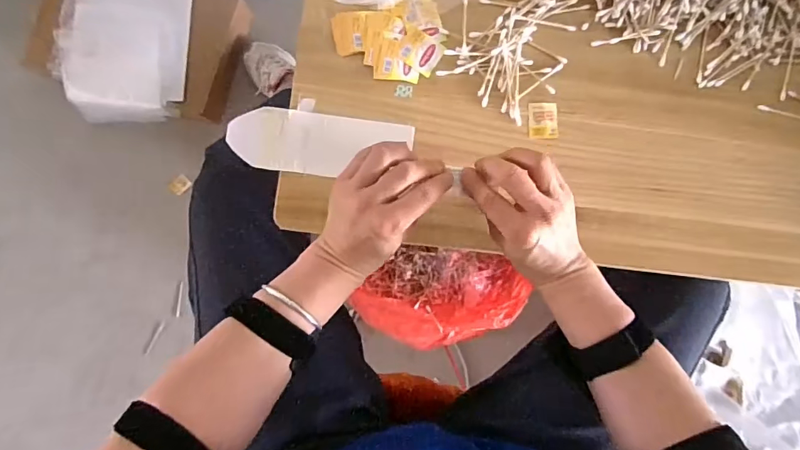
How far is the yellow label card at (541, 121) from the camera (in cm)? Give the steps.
Edge pixels: (543, 102), (543, 139)
Physical span ≈ 4.3 cm
Apparent span = 139 - 102 = 37 px
Focal length ≈ 440 px
Depth = focal length · physical span / apparent span = 440 · 4.3 / 37 = 51.1 cm
